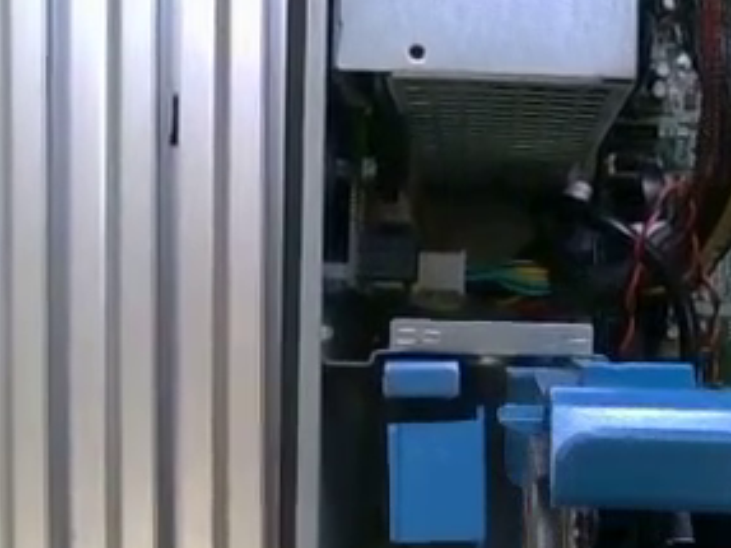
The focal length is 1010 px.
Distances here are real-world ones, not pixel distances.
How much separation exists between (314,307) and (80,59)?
0.22m

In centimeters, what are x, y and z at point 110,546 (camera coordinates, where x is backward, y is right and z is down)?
(-37.7, -9.3, 10.1)

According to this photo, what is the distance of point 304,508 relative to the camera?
20.7cm

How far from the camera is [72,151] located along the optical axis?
0.39 m

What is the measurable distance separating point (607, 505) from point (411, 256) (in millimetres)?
153

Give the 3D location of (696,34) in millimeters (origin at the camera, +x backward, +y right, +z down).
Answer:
(-285, 94, -68)

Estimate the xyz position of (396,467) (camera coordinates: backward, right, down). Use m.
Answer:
(-0.215, 0.007, 0.042)

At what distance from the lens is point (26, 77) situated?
39.5cm

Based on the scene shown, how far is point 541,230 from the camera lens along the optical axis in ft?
1.07

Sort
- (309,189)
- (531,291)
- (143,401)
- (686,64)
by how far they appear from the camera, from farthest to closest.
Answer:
(143,401) > (686,64) > (531,291) > (309,189)

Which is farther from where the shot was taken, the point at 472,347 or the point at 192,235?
the point at 192,235

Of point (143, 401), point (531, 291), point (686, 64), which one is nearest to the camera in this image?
point (531, 291)

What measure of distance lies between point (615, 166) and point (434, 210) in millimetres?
63

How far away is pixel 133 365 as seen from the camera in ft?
1.26

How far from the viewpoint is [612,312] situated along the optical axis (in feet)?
0.97

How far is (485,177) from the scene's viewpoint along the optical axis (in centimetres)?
32.0

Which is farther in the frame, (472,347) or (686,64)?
(686,64)

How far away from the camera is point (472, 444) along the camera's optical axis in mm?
215

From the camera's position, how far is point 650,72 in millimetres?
346

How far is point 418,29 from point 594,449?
14.4 centimetres

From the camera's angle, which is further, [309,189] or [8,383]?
[8,383]

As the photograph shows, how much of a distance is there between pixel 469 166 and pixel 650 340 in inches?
2.98

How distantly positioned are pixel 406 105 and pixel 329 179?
2.5cm
